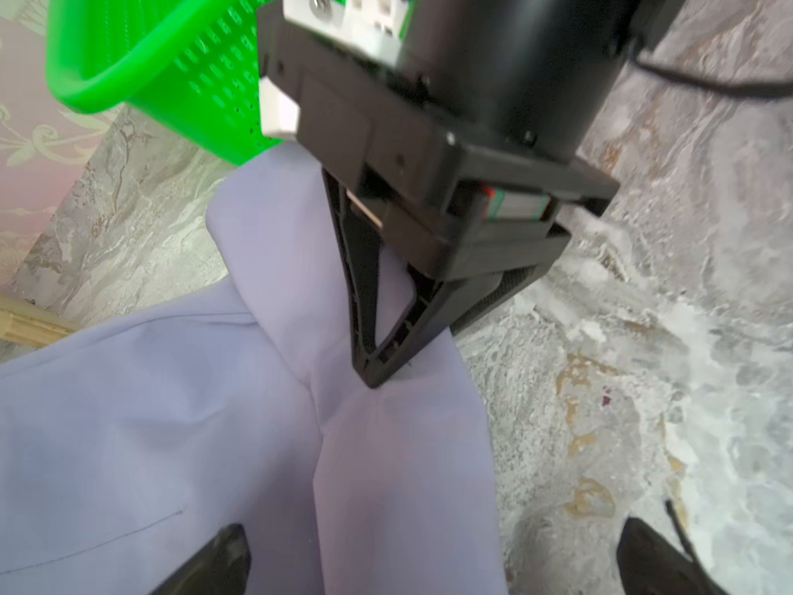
The basket at pixel (159,51) sideways from the fingers: how far? Answer: 12.8 centimeters to the left
Gripper frame: the basket at pixel (159,51)'s up/down offset from the tool axis? Answer: 11.4 centimeters up
Question for the scene: gripper goes 27 centimeters ahead in its facing direction — is the basket at pixel (159,51) still beyond it? Answer yes or no. Answer: no
